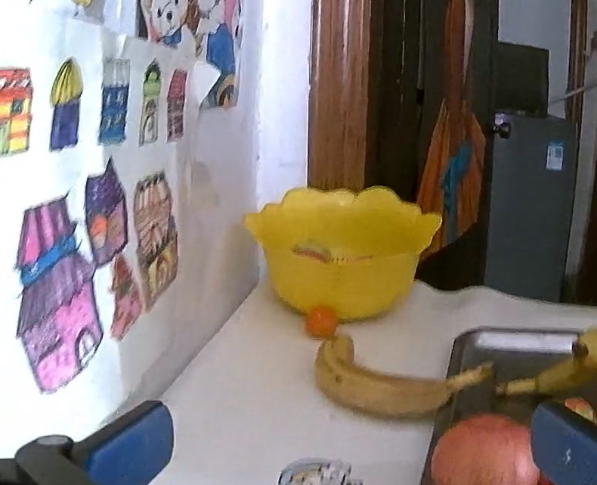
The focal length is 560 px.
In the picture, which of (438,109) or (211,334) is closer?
(211,334)

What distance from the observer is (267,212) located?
68.4cm

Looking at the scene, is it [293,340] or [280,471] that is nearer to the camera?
[280,471]

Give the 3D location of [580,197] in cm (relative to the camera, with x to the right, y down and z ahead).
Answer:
(133.5, -22.9, 242.1)

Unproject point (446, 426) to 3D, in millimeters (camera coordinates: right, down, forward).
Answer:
(110, 139, 397)

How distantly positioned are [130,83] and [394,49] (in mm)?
606

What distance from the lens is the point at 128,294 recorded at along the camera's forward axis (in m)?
0.39

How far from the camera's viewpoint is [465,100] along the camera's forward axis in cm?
129.7

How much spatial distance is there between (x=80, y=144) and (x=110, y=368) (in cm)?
15.2

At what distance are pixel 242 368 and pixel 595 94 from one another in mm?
2409

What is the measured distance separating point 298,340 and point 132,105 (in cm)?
29.3

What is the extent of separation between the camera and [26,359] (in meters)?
0.29

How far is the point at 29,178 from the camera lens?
0.949 feet

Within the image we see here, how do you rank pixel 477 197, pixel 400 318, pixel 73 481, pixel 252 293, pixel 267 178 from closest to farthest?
pixel 73 481
pixel 400 318
pixel 252 293
pixel 267 178
pixel 477 197

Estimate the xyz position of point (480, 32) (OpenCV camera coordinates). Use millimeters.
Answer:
(473, -565, 1366)

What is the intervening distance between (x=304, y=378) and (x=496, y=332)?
0.21 metres

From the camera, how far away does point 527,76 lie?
2261 millimetres

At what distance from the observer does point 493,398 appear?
17.52 inches

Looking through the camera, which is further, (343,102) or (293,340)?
(343,102)

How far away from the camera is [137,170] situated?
0.42 metres

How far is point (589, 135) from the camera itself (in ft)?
7.67

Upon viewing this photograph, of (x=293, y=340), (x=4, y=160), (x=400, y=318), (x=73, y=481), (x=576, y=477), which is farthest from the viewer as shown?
(x=400, y=318)

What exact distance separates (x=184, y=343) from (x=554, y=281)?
1.95 meters
